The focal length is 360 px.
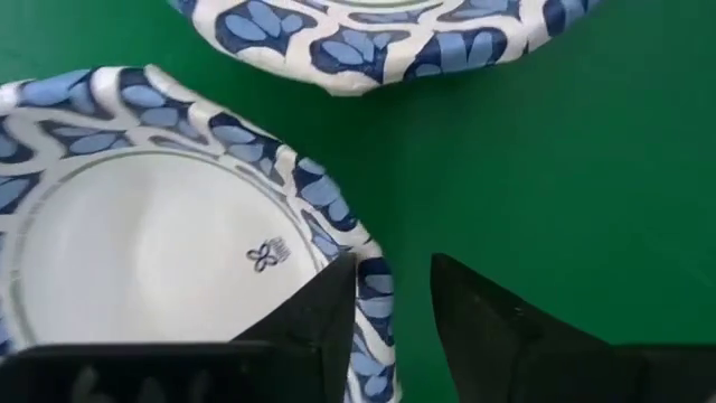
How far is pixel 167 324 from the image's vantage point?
0.166 metres

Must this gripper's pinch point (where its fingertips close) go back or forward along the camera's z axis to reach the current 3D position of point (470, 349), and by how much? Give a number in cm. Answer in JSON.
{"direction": "back", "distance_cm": 3.3}

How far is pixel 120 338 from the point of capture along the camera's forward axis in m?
0.163

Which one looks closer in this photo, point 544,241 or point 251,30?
point 251,30

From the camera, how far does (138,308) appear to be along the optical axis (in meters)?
0.162

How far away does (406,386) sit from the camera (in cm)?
17.8

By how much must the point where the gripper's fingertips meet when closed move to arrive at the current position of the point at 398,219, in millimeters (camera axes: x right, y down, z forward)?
(6, -13, 46)

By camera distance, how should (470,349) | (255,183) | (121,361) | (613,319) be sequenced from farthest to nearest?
1. (613,319)
2. (255,183)
3. (470,349)
4. (121,361)

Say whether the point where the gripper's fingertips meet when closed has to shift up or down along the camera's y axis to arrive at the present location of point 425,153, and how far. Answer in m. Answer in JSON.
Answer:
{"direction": "up", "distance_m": 0.040}

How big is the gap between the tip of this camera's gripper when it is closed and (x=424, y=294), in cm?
6.2

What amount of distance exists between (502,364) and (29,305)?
0.609 feet

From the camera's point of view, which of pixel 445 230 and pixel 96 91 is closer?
pixel 96 91

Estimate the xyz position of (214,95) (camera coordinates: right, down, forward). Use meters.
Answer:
(-0.058, -0.043, 0.143)

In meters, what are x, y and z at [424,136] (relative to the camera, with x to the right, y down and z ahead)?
(0.025, -0.028, 0.146)

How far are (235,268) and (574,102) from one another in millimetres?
155

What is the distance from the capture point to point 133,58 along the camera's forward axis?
0.141m

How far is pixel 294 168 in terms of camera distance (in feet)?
0.343

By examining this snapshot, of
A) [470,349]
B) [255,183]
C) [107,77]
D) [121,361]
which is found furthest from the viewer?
[255,183]

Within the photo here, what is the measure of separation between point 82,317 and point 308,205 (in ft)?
0.414

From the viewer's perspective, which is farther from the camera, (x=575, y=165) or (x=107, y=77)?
(x=575, y=165)

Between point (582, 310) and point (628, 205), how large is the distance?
51mm

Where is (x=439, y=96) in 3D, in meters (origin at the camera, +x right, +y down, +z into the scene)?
(0.031, -0.042, 0.142)

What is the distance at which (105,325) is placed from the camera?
0.529ft

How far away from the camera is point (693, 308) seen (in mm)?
164

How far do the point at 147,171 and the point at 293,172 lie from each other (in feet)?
0.246

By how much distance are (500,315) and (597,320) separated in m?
0.133

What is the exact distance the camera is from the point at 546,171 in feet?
0.488
